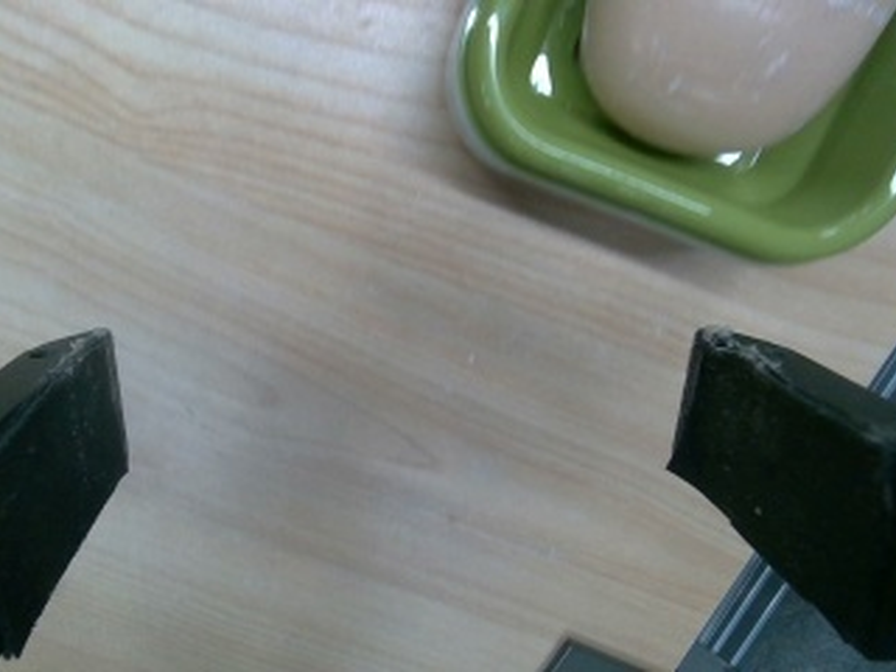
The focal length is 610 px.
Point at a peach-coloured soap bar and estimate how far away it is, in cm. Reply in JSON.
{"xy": [715, 74], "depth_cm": 11.2}
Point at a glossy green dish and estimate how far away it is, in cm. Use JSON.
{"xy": [788, 203], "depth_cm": 13.0}
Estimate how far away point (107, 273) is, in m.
0.160
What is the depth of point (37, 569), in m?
0.070
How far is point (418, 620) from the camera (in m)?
0.189
